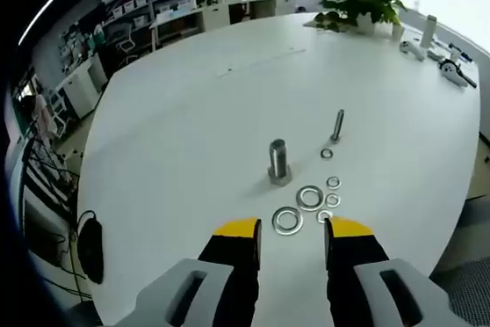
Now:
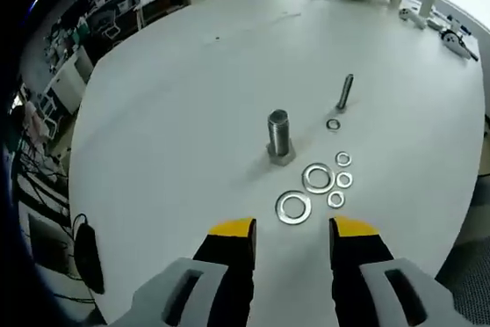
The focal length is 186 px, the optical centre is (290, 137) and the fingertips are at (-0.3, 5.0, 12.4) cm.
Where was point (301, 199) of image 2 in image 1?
[295, 215]
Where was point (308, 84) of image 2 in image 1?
[307, 117]
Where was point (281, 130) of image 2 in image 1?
[280, 156]
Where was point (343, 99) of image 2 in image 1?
[336, 132]
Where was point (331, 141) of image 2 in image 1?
[324, 168]
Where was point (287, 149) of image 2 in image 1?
[285, 173]
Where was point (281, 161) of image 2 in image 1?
[280, 182]
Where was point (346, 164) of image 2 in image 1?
[336, 187]
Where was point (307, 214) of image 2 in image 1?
[299, 227]
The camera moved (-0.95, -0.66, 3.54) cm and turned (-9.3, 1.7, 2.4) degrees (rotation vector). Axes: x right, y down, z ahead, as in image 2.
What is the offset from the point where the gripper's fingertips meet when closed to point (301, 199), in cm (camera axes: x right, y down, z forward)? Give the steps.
Match in image 1: (295, 215)
Lens distortion: too large to triangulate
Depth ≈ 18.4 cm
Right of the camera ≈ 1.1 cm
Down from the camera ≈ 6.4 cm
Offset = (right, down, depth) - fingertips = (1.1, 6.4, 18.4) - (-0.3, 5.0, 12.4) = (1.4, 1.4, 6.0) cm
Between the fingers? no
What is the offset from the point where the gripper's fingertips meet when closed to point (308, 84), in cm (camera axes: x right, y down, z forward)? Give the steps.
Match in image 1: (307, 117)
Lens distortion: small
Corrected for the turn = (307, 117) rotated by (9.3, -1.7, -2.4) degrees = (300, 85)
Parallax in x = 300 - 308 = -8 px, too small to triangulate
Depth ≈ 28.0 cm
Right of the camera ≈ 2.8 cm
Down from the camera ≈ -8.2 cm
Offset = (right, down, depth) - fingertips = (2.8, -8.2, 28.0) - (-0.3, 5.0, 12.4) = (3.1, -13.2, 15.6) cm
Between the fingers? no
